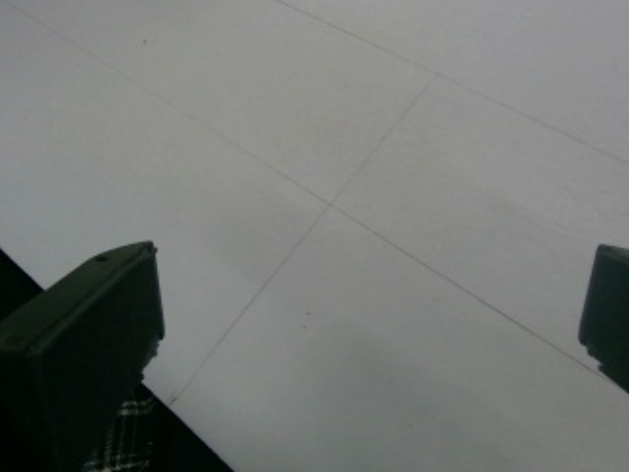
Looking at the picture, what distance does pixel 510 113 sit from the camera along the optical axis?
20.6 centimetres

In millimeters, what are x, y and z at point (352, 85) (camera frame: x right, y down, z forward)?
(20, -79, 225)

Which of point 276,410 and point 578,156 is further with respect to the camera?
point 578,156

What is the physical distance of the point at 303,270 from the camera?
18.9cm

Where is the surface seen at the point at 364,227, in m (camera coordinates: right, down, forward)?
(0.023, -0.004, 0.193)

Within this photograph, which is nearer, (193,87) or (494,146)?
(494,146)

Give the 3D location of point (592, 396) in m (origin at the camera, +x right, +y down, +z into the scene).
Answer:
(0.104, 0.060, 0.155)

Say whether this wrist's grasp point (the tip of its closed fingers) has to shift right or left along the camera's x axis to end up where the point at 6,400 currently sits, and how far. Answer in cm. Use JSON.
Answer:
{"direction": "left", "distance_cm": 5.3}

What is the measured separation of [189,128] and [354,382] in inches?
6.00

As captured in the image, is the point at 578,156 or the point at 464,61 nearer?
the point at 578,156

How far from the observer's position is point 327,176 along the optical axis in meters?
0.206

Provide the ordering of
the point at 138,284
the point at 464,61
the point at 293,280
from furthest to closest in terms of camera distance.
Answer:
the point at 464,61
the point at 293,280
the point at 138,284

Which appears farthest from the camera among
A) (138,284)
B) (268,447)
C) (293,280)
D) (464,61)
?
(464,61)

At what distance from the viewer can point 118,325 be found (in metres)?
0.075

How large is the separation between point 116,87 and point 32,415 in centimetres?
22.9

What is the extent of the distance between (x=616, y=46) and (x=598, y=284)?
0.193 meters

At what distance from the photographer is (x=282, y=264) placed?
0.628 ft

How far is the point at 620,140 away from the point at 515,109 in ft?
0.160

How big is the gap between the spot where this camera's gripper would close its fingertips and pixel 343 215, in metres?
0.086

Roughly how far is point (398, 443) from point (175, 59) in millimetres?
229

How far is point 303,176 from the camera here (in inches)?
8.16

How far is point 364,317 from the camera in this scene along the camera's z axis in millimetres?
178

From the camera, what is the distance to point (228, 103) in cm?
23.1

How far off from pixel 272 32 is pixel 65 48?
12.8 centimetres

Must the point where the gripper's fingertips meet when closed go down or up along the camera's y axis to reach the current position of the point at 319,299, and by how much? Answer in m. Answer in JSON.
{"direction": "down", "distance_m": 0.021}

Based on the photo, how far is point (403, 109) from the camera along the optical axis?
0.215 meters

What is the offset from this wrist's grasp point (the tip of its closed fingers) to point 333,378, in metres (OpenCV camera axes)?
(-0.005, 0.050, 0.058)
